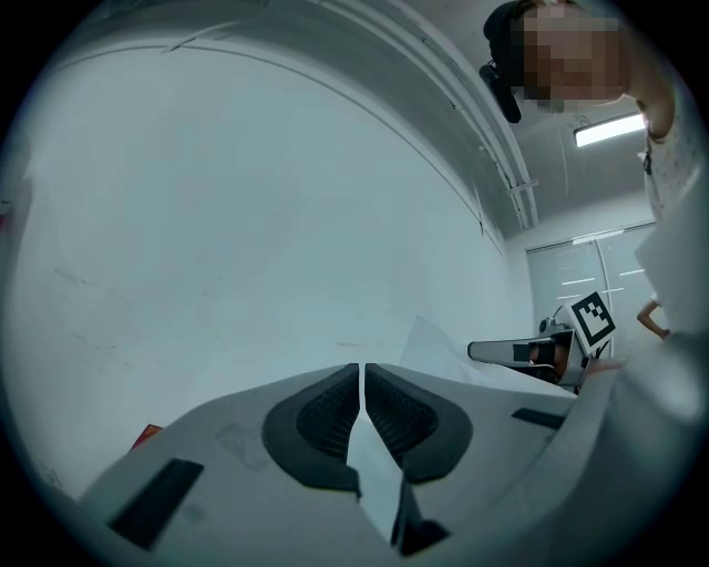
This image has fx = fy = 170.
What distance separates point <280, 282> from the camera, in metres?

0.356 m

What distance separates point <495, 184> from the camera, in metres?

1.812 m

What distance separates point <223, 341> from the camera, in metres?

0.272 m

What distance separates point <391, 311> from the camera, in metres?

0.526 m

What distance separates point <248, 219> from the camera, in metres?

0.330 m

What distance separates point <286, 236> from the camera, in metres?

0.376 m

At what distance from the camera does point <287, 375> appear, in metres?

0.330 m

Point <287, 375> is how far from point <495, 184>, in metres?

3.096 m

